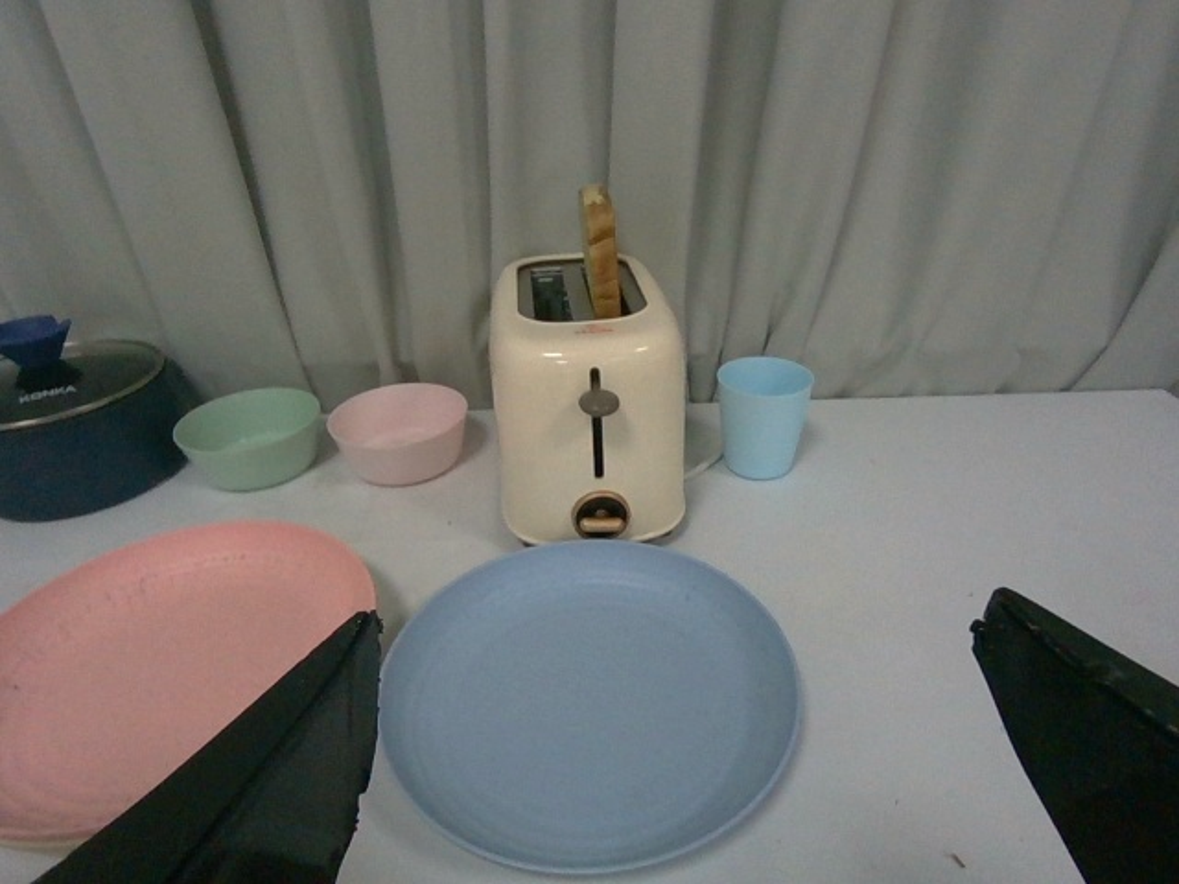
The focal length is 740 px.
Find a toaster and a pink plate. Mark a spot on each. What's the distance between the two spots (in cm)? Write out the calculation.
Toaster: at (586, 391), depth ≈ 45.5 cm
Pink plate: at (144, 649), depth ≈ 44.6 cm
Difference in the image plane ≈ 31.4 cm
Depth difference = 45.5 - 44.6 = 0.9 cm
Total distance = √(difference in the image plane² + depth difference²) = √(31.4² + 0.9²) = 31.4 cm
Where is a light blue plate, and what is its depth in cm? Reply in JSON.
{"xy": [592, 695], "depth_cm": 41.0}
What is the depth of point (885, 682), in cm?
41.9
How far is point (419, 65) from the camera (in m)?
0.53
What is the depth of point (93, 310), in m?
0.65
